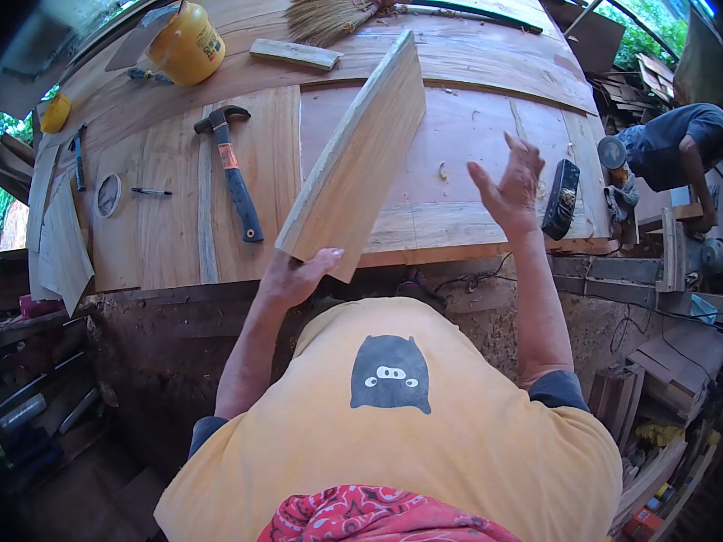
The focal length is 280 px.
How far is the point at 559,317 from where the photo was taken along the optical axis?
1.070 ft

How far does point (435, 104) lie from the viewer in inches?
20.87

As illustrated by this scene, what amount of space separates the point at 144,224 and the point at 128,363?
1.442 m

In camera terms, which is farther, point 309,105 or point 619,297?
point 619,297

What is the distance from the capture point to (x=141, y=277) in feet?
1.664

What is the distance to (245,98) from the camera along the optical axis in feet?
1.637

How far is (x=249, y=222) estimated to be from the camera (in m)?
0.491

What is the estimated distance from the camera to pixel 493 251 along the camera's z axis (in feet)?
1.853

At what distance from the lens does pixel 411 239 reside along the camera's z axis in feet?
1.752

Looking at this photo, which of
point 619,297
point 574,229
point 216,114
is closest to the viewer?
point 216,114

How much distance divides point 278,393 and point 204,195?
0.452m

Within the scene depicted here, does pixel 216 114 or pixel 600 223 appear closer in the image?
pixel 216 114

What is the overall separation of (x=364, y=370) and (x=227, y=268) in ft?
1.271

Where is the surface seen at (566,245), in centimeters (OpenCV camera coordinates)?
(51.9, -6.6, 56.6)

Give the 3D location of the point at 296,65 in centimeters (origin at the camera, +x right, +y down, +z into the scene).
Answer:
(-15.6, -47.2, 49.9)

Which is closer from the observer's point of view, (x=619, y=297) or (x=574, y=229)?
(x=574, y=229)

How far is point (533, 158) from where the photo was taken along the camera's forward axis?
0.325 m

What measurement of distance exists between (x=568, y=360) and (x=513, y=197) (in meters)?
0.257

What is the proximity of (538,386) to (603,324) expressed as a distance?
188.4cm

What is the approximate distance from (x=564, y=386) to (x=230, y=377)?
1.426 feet

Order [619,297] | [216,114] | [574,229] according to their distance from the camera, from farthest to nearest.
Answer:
[619,297]
[574,229]
[216,114]

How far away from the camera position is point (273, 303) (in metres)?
0.332

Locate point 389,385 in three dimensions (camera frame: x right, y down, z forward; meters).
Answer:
(0.024, 0.100, 0.229)
